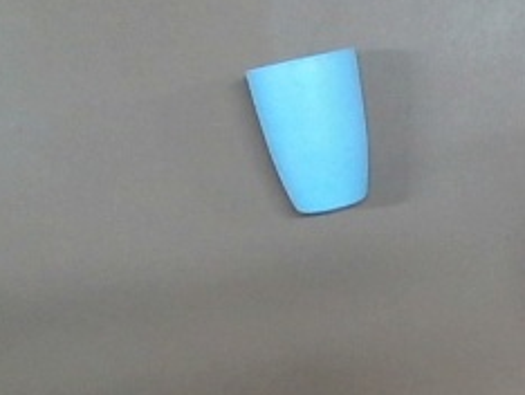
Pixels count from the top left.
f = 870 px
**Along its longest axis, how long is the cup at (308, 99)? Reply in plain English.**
It measures roughly 11 cm.

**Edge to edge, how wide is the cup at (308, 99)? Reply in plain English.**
About 7 cm, judging by the image.

